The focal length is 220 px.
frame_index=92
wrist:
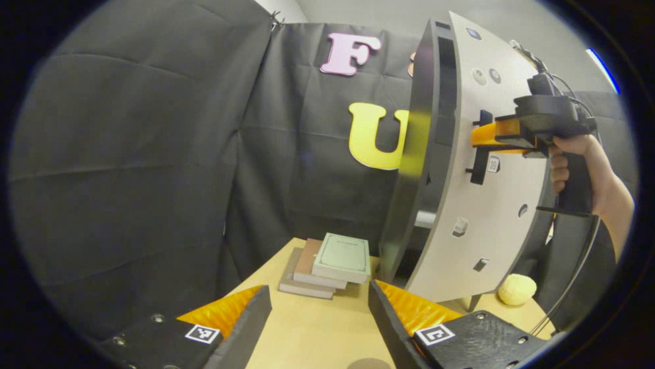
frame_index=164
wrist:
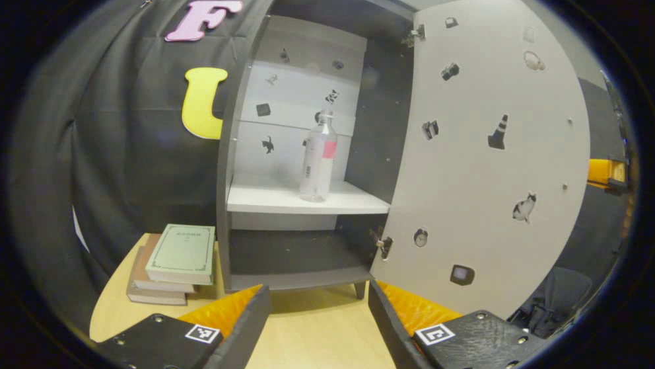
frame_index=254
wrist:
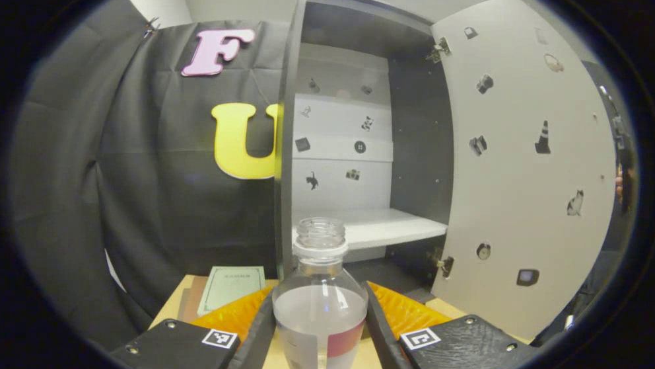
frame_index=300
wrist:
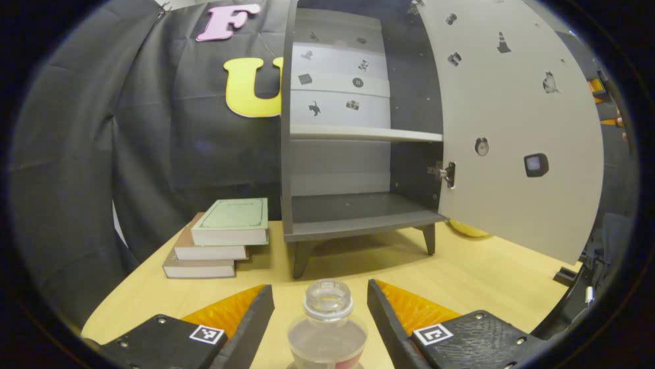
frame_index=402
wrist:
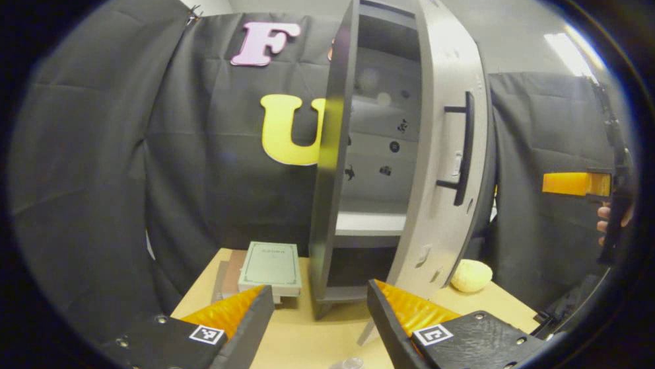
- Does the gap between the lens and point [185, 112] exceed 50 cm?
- yes
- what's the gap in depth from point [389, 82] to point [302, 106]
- 17 cm farther.
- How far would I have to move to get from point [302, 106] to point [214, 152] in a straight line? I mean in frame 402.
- Close to 38 cm.
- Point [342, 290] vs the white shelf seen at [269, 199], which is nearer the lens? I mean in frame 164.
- The white shelf seen at [269, 199] sits closer.
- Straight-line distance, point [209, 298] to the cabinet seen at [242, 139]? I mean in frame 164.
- About 53 cm apart.
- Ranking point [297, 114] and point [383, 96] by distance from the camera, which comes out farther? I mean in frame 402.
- Point [297, 114] is the more distant one.
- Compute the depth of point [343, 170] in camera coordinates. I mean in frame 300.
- It's 69 cm away.
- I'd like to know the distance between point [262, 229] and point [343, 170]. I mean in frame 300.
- It's about 36 cm.
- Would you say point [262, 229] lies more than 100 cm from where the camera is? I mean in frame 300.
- no
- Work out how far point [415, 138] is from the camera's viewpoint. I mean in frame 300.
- Roughly 42 cm from the viewpoint.
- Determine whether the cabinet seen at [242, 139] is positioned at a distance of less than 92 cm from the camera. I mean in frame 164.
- yes
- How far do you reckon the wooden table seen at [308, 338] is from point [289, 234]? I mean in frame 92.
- They're about 68 cm apart.
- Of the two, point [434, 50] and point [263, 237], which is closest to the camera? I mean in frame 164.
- That would be point [434, 50].
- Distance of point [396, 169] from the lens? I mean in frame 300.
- I'd say 69 cm.
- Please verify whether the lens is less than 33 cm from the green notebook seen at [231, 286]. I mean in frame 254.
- no
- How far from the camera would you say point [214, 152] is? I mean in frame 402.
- Around 69 cm.
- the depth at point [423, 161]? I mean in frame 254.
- Its depth is about 54 cm.
